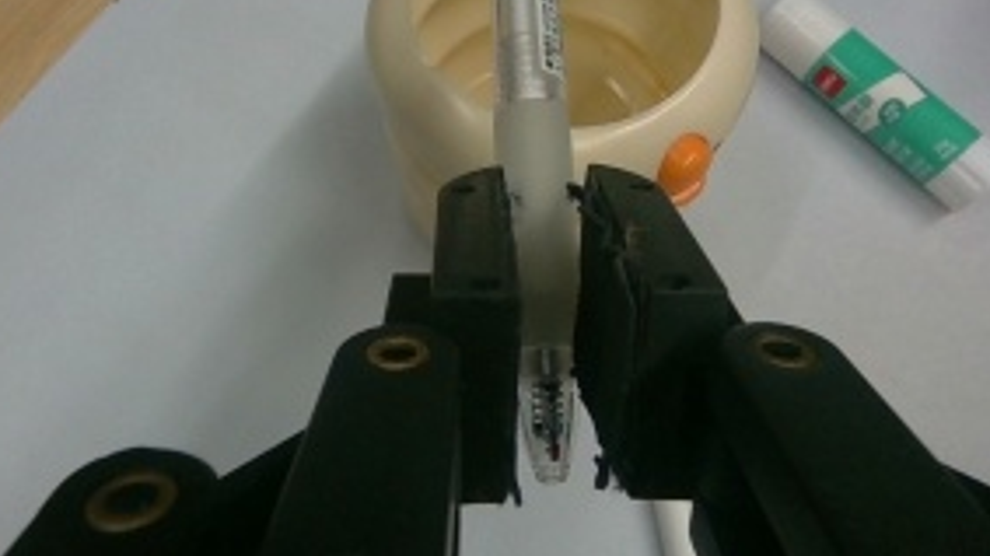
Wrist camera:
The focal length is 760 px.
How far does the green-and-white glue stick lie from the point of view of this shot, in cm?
Depth: 25.9 centimeters.
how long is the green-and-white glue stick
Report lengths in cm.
9.5 centimeters.
